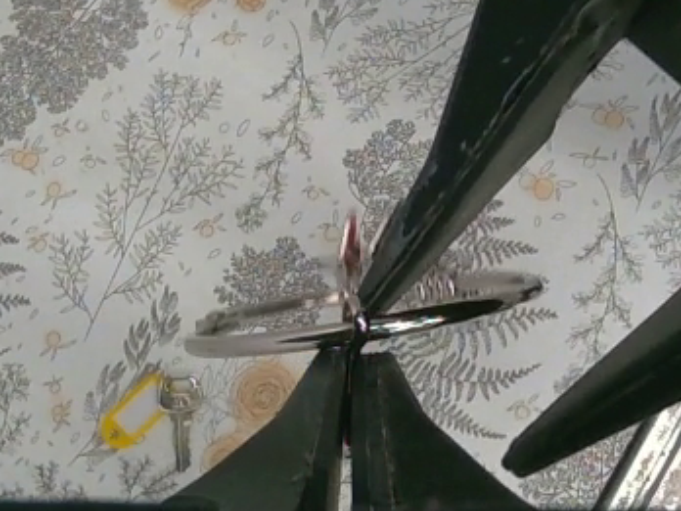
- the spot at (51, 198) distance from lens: 45 cm
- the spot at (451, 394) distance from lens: 41 cm
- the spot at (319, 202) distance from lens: 44 cm
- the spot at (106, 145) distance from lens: 46 cm
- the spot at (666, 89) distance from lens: 43 cm
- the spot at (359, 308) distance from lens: 14 cm
